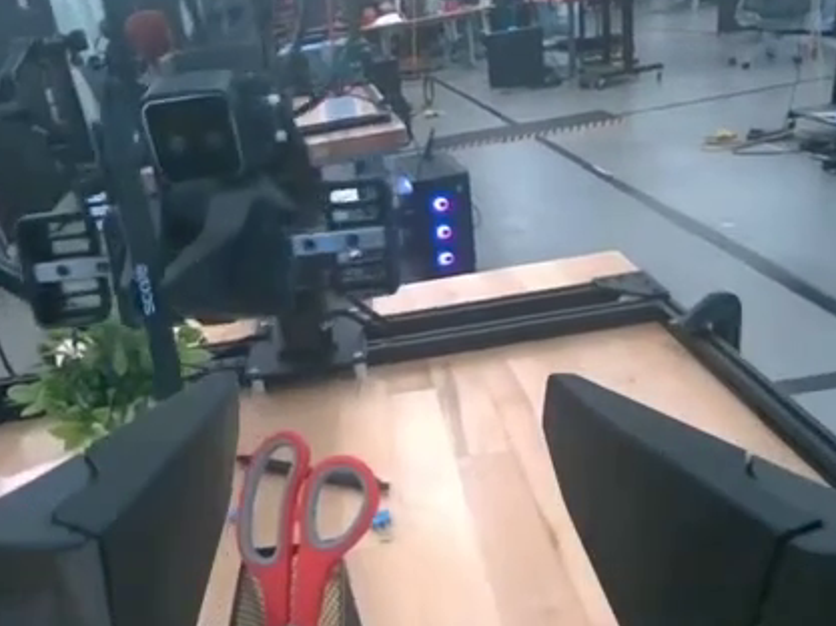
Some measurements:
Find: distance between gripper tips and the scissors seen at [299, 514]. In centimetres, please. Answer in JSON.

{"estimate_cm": 24.6}

